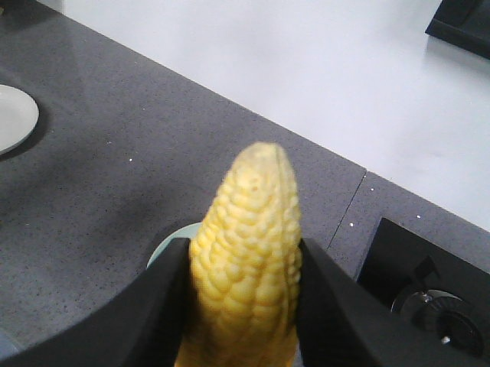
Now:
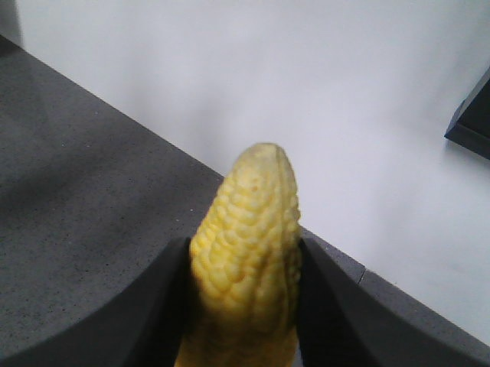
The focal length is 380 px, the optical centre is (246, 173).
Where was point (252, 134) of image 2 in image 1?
[273, 65]
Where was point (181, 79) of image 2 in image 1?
[212, 25]
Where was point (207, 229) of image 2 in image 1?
moved
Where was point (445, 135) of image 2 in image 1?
[426, 31]
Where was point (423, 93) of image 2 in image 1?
[408, 11]
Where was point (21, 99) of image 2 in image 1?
[70, 52]
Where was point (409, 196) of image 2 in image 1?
[400, 99]
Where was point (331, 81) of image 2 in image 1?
[339, 10]
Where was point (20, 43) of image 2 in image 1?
[59, 9]
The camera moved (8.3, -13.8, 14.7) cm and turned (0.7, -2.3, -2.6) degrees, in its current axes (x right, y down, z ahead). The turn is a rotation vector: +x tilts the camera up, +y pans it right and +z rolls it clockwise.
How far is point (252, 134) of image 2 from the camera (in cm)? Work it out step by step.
In image 1: (273, 65)
Lens distortion: small
With the camera's turn undone = (273, 65) rotated by (-0.7, 2.3, 2.6) degrees = (293, 71)
Parallax in y = 71 - 134 = -63 px
Pixels from centre = 71 - 173 = -102 px
Depth = (focal length * move down - pixels from centre * move ahead) / parallax = (380 * (-13.8) - (-102) * 14.7) / (-63) = (-5244 - (-1499.4)) / (-63) = -3744.6 / (-63) = 59.4 cm
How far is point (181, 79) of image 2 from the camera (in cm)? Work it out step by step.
In image 1: (212, 25)
Lens distortion: small
With the camera's turn undone = (212, 25) rotated by (-0.7, 2.3, 2.6) degrees = (234, 30)
Parallax in x = 234 - 181 = 53 px
Pixels from centre = 234 - 246 = -12 px
Depth = (focal length * move right - pixels from centre * move ahead) / parallax = (380 * 8.3 - (-12) * 14.7) / 53 = (3154 - (-176.4)) / 53 = 3330.4 / 53 = 62.8 cm
